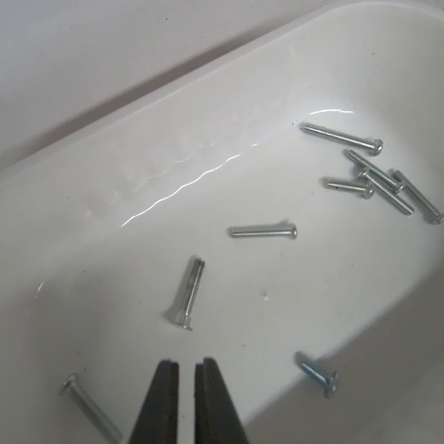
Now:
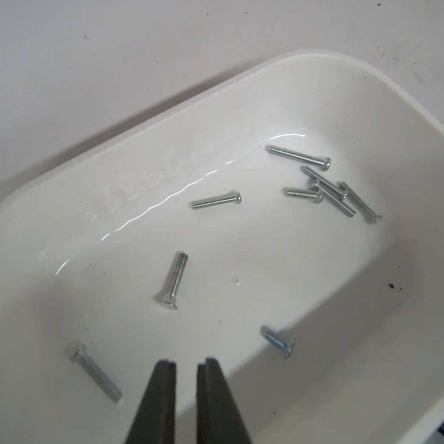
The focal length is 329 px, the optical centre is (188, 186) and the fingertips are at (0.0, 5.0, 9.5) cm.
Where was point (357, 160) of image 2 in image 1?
[417, 144]
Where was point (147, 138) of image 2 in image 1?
[154, 116]
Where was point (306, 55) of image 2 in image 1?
[365, 4]
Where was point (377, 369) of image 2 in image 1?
[442, 409]
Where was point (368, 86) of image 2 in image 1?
out of view
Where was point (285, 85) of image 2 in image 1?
[332, 46]
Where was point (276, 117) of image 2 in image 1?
[317, 88]
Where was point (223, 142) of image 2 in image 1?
[249, 119]
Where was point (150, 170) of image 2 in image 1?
[157, 154]
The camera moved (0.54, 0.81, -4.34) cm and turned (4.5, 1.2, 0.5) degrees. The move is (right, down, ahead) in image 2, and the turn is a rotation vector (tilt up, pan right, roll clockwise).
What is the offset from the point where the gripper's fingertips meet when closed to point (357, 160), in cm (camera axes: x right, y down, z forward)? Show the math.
In image 1: (417, 144)
Lens distortion: small
Corrected for the turn = (417, 144) rotated by (-4.5, -1.2, -0.5) degrees = (405, 169)
Disparity in x = 405 - 357 = 48 px
Pixels from centre = 405 - 188 = 217 px
Depth = (focal length * move right - pixels from centre * move ahead) / disparity = (329 * 0.54 - 217 * (-4.34)) / 48 = (177.66 - (-941.78)) / 48 = 1119.44 / 48 = 23.3 cm
Right of the camera = (x - centre x) * depth / focal length = (357 - 188) * 23.3 / 329 = 12.0 cm
Down from the camera = (y - centre y) * depth / focal length = (160 - 186) * 23.3 / 329 = -1.8 cm
From the fingertips = (right, down, depth) - fingertips = (12.0, -1.8, 23.3) - (0.0, 5.0, 9.5) = (12.0, -6.8, 13.8) cm
Between the fingers? no
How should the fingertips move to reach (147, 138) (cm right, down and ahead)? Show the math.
In image 1: (154, 116)
Lens distortion: small
Corrected for the turn = (154, 116) rotated by (-4.5, -1.2, -0.5) degrees = (147, 143)
Disparity in y = 143 - 138 = 5 px, too small to triangulate
Depth by eye ~ 18.2 cm
Right of the camera ~ -2.2 cm
Down from the camera ~ -2.5 cm
From the fingertips = (right, down, depth) - fingertips = (-2.2, -2.5, 18.2) - (0.0, 5.0, 9.5) = (-2.2, -7.5, 8.7) cm
Between the fingers? no
